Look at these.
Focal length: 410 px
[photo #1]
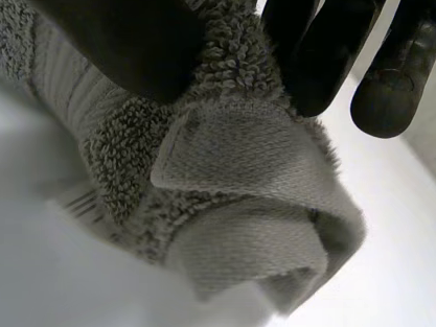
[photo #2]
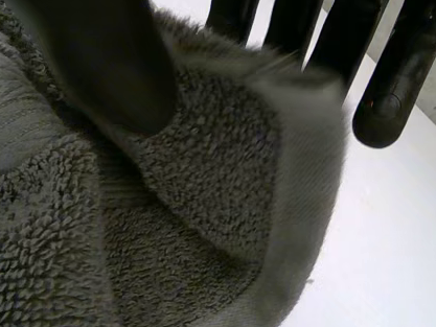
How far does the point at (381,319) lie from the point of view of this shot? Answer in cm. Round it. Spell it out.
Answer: Twenty-four centimetres
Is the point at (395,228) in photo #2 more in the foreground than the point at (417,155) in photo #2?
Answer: Yes
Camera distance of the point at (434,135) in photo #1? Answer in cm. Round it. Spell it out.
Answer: Sixty-one centimetres
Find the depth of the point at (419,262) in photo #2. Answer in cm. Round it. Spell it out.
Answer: Thirty-one centimetres
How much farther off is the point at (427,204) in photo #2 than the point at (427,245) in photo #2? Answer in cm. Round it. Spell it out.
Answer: Five centimetres
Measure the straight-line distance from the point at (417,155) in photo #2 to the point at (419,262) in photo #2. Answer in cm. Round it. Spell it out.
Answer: Nineteen centimetres
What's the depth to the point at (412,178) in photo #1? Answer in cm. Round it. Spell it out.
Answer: Fifty-two centimetres
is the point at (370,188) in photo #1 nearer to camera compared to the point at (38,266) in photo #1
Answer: No
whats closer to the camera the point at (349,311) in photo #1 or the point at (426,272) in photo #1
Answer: The point at (349,311) in photo #1
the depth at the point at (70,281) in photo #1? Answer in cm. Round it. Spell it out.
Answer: Fourteen centimetres
